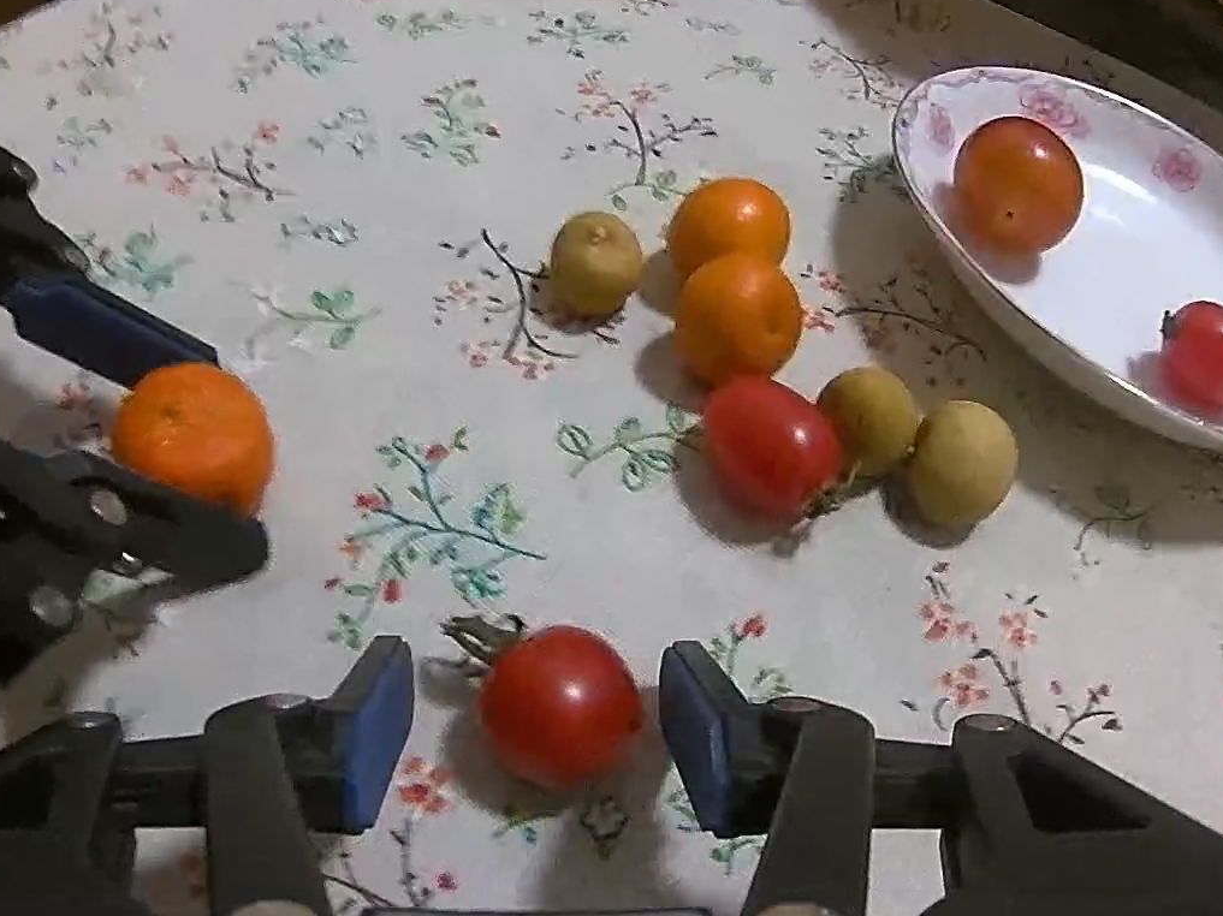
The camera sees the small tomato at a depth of thirteen centimetres.
